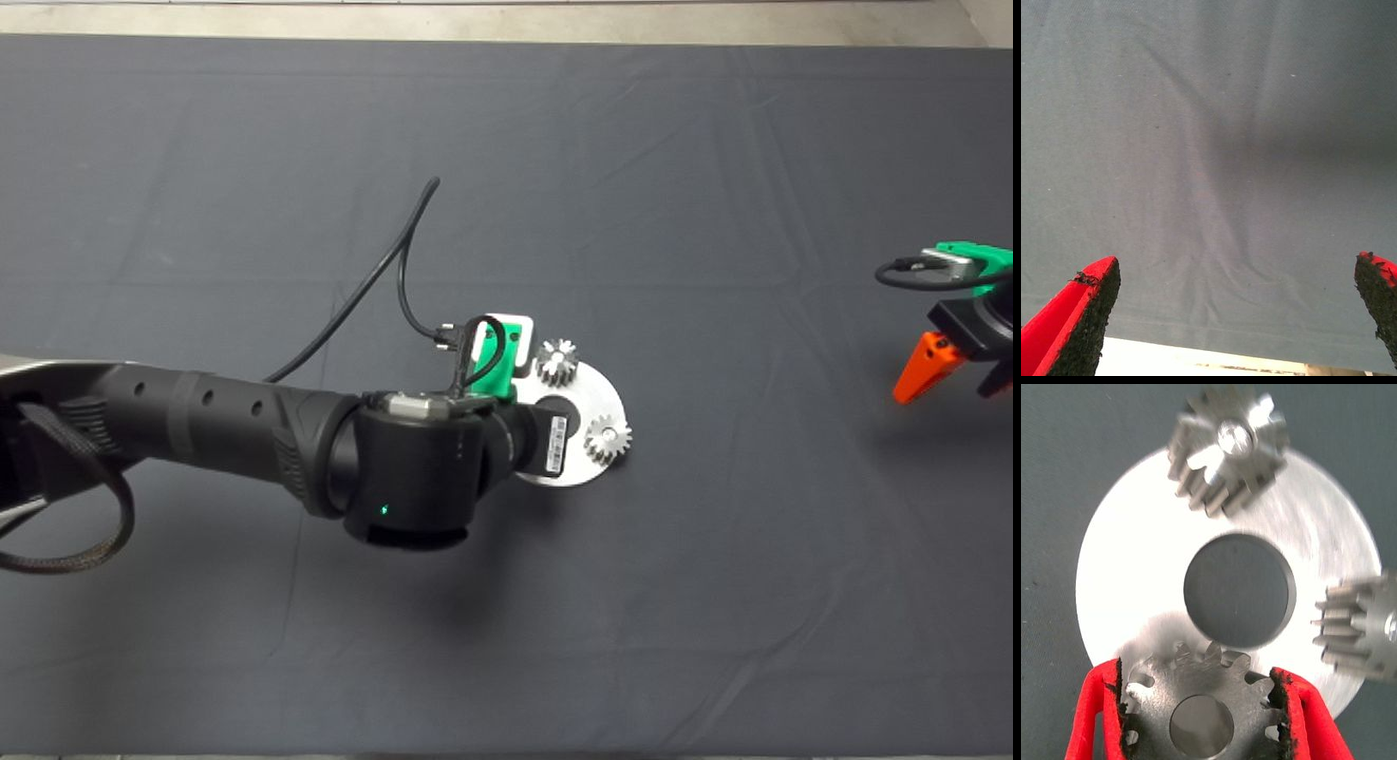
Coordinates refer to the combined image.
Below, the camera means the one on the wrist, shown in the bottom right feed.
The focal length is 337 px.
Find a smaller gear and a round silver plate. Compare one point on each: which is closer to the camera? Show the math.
Smaller gear: at (1201, 727), depth ~ 8.0 cm
Round silver plate: at (1131, 582), depth ~ 14.0 cm
Depths: 8.0 < 14.0
Answer: smaller gear
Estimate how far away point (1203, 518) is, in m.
0.147
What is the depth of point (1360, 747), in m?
0.158
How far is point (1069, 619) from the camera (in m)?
0.141
